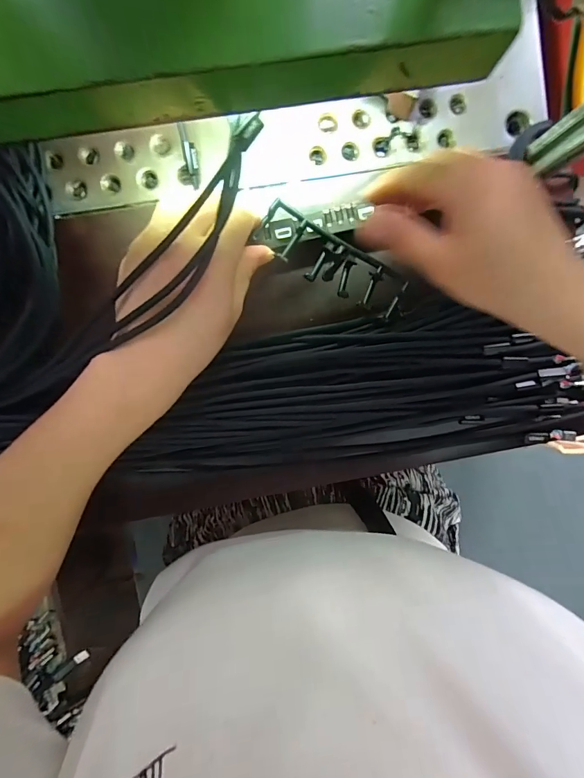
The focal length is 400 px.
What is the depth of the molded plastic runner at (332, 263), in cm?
27.9
